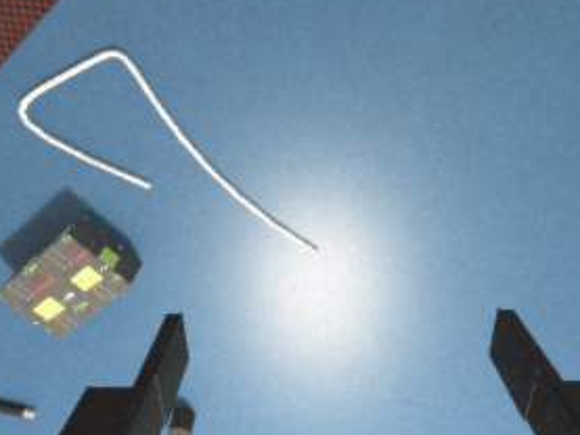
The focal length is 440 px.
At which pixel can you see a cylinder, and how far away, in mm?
(181, 425), 562 mm

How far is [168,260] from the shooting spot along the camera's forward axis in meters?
0.473

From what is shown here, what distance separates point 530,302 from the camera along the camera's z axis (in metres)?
0.495

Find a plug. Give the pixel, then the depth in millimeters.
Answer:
[11,408], 576 millimeters

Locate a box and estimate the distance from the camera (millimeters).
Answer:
(70, 279), 440 millimeters

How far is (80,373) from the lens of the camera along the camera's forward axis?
557mm

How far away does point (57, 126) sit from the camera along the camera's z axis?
404 millimetres

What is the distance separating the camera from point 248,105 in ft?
1.282

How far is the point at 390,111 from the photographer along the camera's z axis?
390 mm

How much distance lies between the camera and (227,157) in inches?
16.35

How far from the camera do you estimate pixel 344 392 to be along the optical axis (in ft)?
1.870
